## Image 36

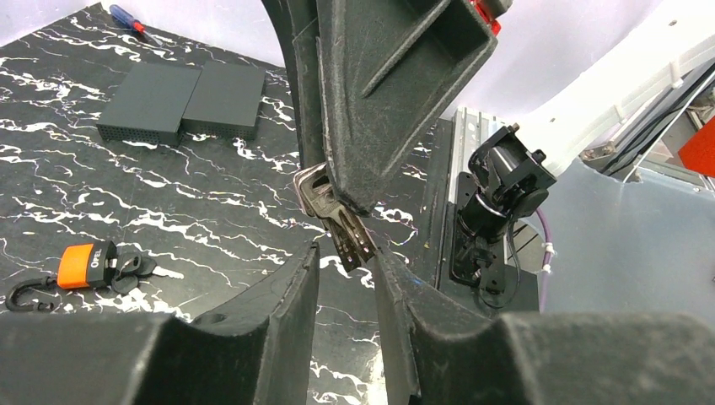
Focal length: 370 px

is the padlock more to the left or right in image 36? left
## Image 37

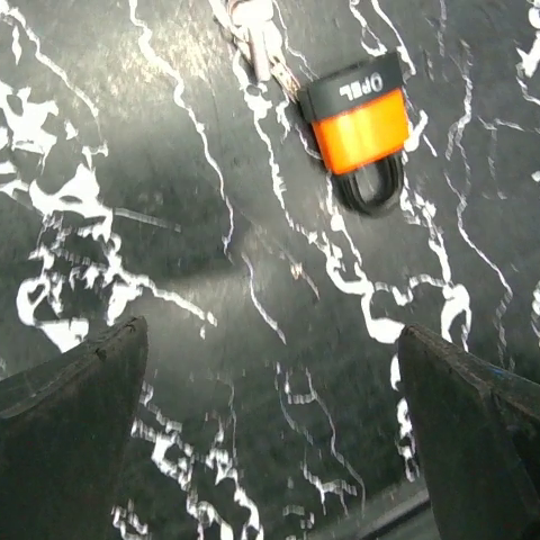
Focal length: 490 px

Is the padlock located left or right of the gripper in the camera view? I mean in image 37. right
